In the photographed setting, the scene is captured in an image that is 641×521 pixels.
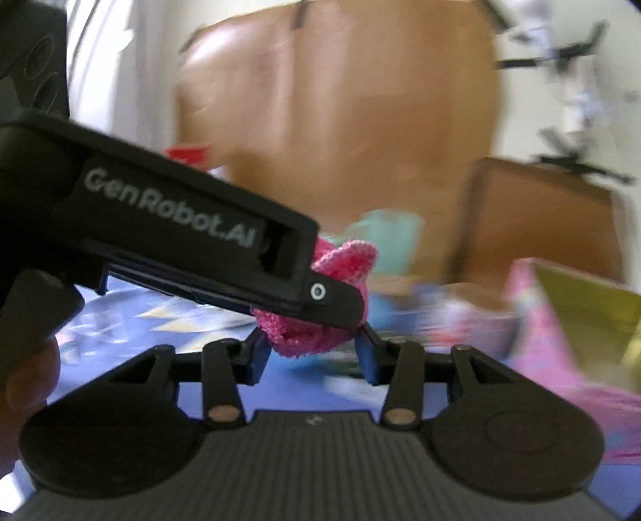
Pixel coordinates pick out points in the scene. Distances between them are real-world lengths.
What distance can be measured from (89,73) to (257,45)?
685 millimetres

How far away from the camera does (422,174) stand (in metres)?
0.491

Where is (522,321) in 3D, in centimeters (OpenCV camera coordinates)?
(21.2, 6.5, 24.1)

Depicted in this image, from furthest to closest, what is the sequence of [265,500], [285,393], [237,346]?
[285,393]
[237,346]
[265,500]

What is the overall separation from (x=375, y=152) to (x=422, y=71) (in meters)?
0.181

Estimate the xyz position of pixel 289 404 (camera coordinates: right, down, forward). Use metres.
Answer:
(-0.017, 0.110, 0.202)

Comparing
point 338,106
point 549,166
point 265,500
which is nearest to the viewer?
point 265,500

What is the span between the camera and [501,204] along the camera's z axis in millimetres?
414

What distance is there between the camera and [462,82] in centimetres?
40.3

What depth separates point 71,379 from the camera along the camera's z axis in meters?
0.177

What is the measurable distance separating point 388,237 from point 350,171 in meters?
0.172

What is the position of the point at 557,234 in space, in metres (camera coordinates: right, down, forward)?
(0.408, -0.037, 0.372)

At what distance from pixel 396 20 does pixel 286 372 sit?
598 mm

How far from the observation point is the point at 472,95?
0.403m

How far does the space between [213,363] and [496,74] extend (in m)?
0.572

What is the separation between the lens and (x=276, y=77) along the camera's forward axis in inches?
21.82

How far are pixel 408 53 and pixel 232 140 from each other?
431 mm

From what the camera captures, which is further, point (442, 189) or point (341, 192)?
point (341, 192)

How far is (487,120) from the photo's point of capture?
40.7 cm

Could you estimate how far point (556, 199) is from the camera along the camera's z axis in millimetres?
364

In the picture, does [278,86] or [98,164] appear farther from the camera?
[278,86]

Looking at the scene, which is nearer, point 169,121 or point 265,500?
point 265,500

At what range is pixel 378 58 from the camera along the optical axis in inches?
17.87
